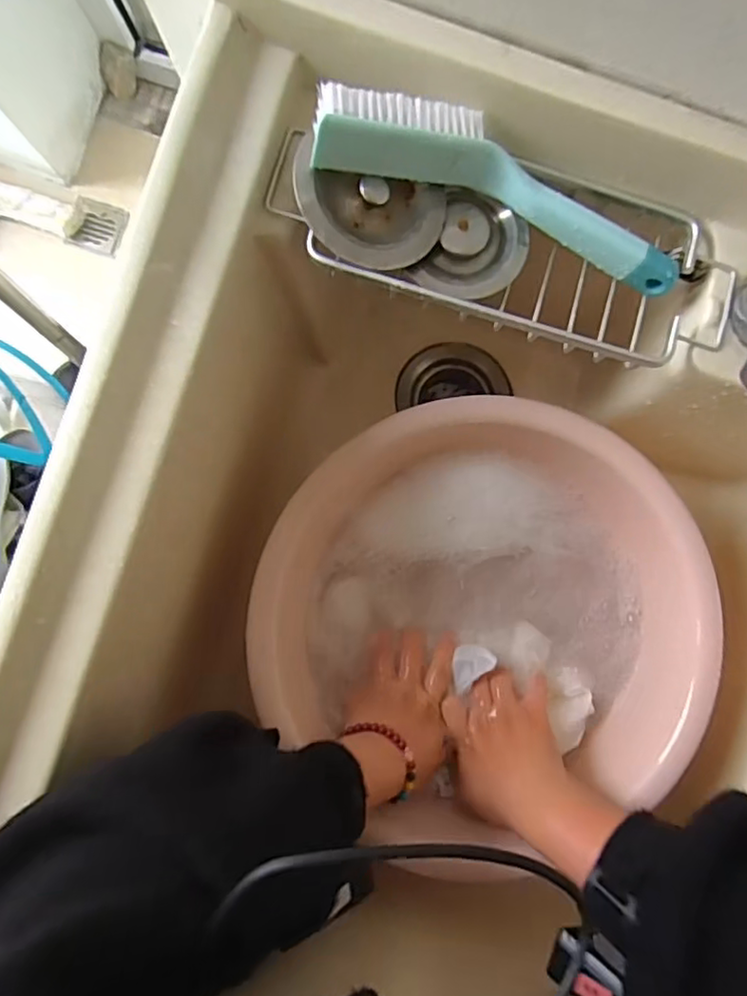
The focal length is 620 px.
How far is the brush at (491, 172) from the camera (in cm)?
35.7
